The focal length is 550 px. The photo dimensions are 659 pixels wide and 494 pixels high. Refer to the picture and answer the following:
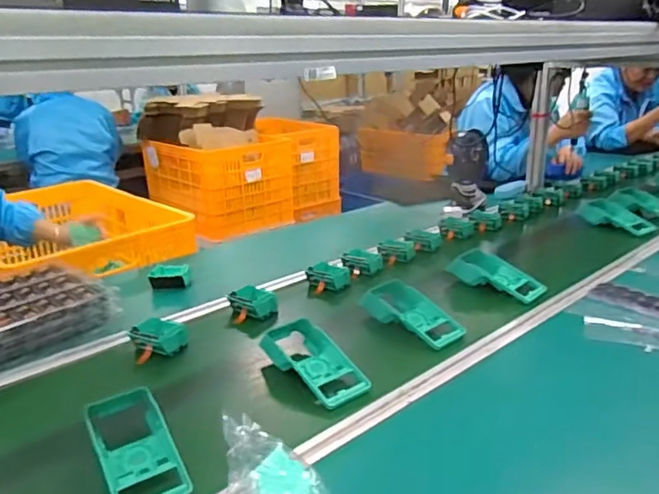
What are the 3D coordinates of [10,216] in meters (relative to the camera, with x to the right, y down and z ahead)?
(-0.800, -0.077, 1.393)

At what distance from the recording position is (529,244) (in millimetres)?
1776

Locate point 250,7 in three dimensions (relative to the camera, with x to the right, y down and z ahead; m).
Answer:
(-0.088, -0.267, 0.621)

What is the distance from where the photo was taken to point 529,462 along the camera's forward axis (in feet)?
2.509

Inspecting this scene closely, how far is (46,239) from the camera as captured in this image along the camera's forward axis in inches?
55.09

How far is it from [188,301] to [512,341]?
64.0cm

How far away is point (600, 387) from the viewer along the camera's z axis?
833 mm

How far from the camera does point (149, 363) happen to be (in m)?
0.906

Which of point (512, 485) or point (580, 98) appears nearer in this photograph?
point (512, 485)

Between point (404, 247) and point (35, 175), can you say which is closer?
point (404, 247)

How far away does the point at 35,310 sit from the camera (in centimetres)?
94.9

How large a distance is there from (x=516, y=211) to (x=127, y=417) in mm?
1236

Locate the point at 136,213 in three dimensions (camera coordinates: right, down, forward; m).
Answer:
(-0.592, -0.103, 1.699)

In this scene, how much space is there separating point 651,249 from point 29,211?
153.0 centimetres

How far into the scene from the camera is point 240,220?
8.197ft

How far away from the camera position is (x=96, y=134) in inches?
102.74

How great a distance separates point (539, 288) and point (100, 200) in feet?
4.453

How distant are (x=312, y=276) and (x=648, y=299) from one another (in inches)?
25.48

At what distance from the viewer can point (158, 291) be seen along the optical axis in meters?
1.153

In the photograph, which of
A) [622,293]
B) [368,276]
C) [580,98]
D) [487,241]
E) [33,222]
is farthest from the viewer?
[580,98]

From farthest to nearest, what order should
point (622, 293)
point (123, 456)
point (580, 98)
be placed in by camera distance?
1. point (580, 98)
2. point (622, 293)
3. point (123, 456)

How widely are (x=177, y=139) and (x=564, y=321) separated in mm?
2127

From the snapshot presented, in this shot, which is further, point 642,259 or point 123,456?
point 642,259
